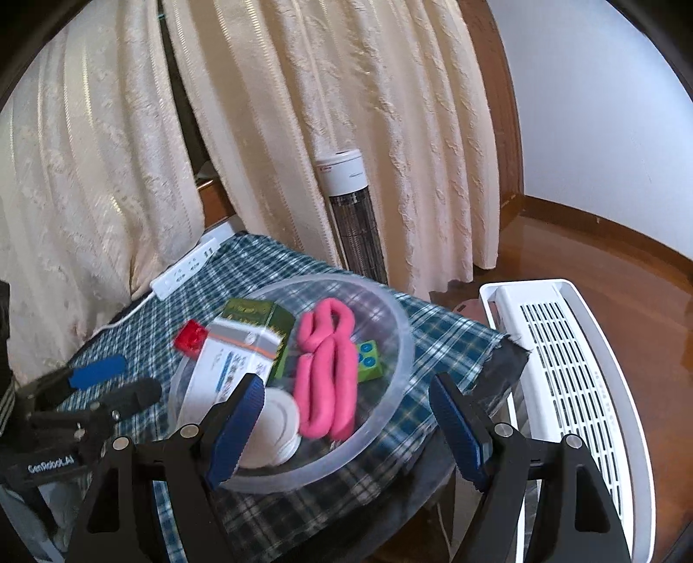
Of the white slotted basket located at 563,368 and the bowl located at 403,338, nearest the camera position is the bowl.
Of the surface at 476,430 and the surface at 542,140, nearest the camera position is the surface at 476,430.
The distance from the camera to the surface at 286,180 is 53.9 cm.
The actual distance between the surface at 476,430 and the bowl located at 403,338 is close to 11.8 cm.
